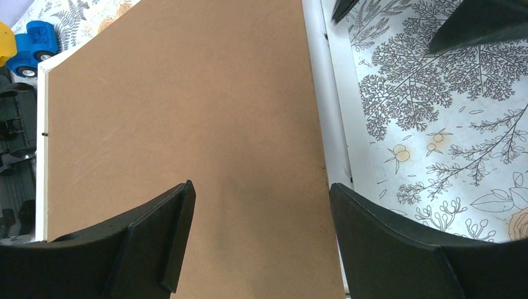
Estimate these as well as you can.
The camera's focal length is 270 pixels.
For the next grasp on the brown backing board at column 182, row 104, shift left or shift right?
left
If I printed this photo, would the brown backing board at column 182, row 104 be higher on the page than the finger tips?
yes
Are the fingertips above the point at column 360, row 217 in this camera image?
yes
